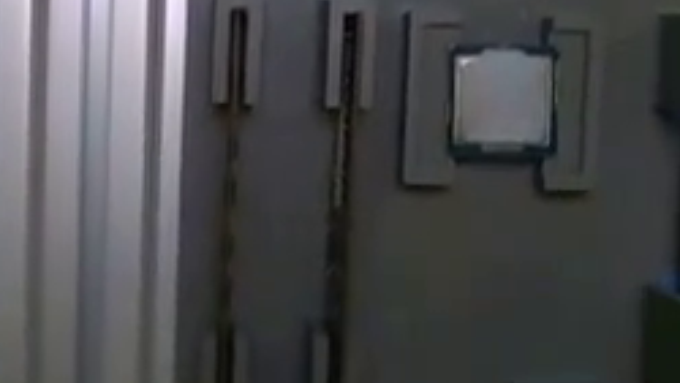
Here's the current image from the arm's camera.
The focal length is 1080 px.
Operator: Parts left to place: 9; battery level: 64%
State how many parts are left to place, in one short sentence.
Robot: There are 9 parts left to place.
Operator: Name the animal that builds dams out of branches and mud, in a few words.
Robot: The beaver.
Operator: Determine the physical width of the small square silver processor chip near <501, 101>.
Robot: approx. 0.033 metres
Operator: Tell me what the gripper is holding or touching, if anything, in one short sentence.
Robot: The gripper does not appear to be holding or touching anything.
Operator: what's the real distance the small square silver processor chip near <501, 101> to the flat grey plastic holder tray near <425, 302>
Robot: approx. 0.073 metres
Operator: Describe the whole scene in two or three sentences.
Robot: A square silver chip with a dark edge sits between two grey brackets on a flat grey surface. To its left, two long, thin, dark strips are held upright in the view by grey end slots. A pale, ridged surface fills the left side of the slightly blurry photo.
